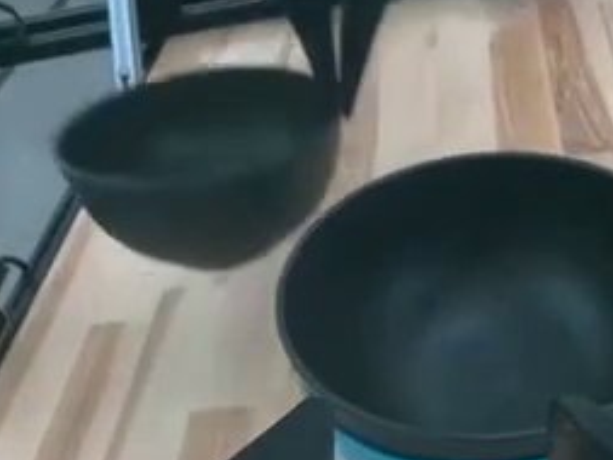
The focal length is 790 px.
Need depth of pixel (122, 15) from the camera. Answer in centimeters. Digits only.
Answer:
76.0
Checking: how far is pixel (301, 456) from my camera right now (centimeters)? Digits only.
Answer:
8.2
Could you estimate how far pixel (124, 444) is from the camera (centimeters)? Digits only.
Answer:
42.9
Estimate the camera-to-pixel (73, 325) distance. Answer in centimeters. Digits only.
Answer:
51.9
